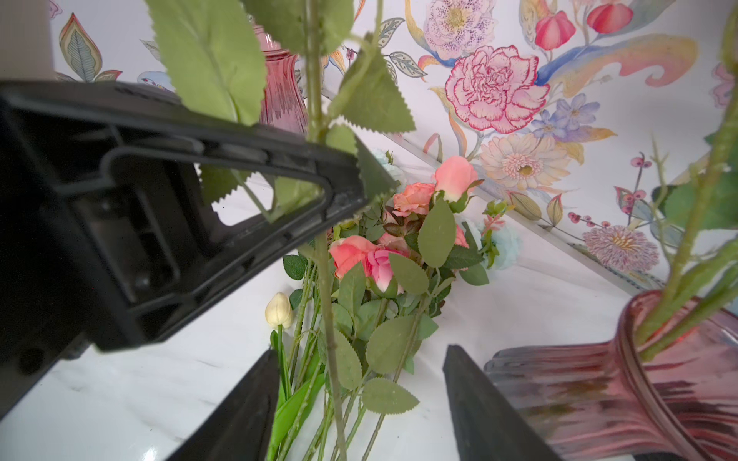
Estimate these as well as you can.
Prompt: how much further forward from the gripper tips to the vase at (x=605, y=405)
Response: 1.8 in.

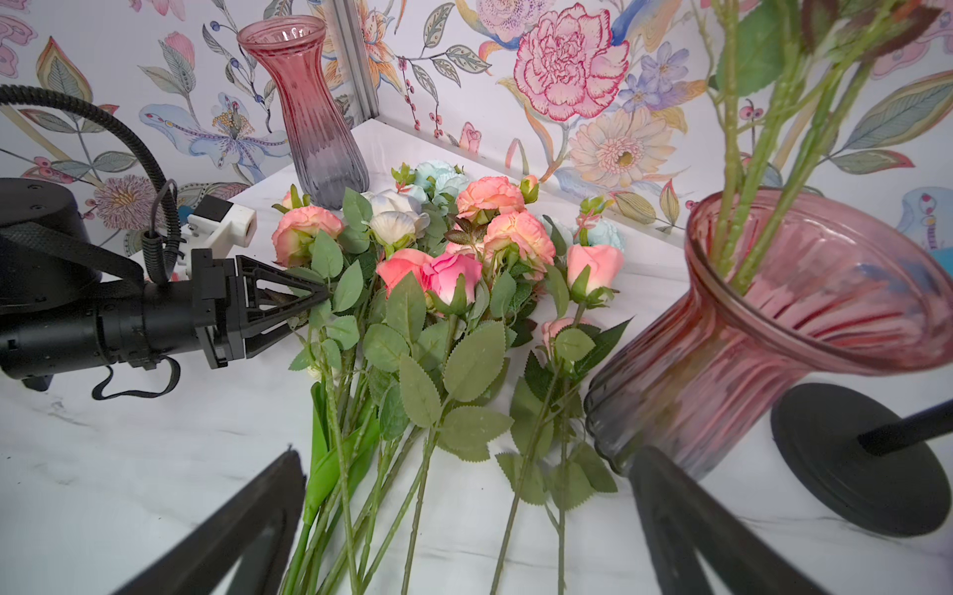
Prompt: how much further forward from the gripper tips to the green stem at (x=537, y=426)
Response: 5.9 in.

